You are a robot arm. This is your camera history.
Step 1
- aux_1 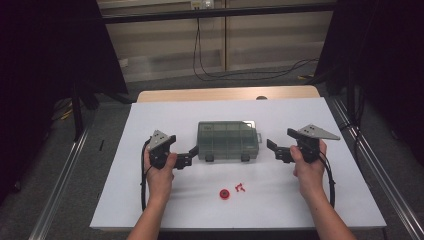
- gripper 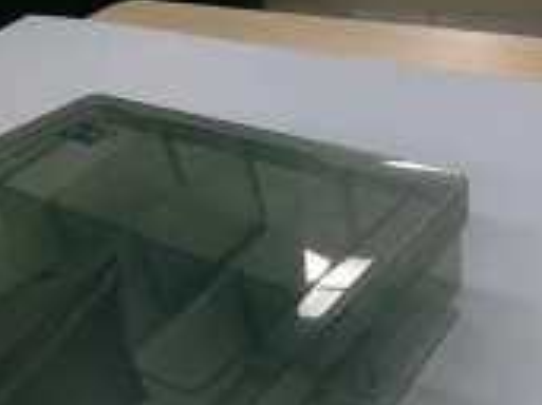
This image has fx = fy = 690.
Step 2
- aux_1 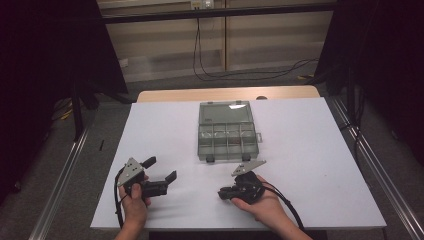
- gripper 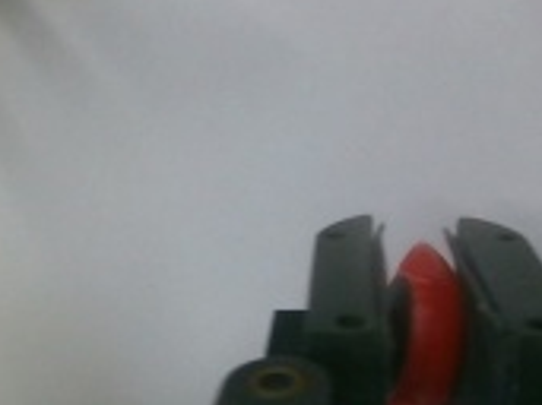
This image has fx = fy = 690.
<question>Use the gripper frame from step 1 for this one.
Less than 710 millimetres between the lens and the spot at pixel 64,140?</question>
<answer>yes</answer>
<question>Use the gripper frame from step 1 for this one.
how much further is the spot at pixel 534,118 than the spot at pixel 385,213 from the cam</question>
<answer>104 millimetres</answer>
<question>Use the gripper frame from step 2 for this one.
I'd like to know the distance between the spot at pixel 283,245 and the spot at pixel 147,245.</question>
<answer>33 millimetres</answer>
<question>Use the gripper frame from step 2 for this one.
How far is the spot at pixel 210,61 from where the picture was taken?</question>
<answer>174 millimetres</answer>
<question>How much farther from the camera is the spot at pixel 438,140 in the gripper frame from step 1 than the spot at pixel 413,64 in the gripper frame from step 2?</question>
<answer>187 millimetres</answer>
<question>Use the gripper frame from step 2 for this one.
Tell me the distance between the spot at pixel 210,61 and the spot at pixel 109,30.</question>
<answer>40 millimetres</answer>
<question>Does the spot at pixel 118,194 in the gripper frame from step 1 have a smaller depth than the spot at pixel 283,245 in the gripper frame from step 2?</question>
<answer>no</answer>
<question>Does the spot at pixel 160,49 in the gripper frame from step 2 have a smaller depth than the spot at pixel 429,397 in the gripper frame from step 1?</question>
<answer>yes</answer>
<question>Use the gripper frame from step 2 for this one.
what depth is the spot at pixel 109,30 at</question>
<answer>198 millimetres</answer>
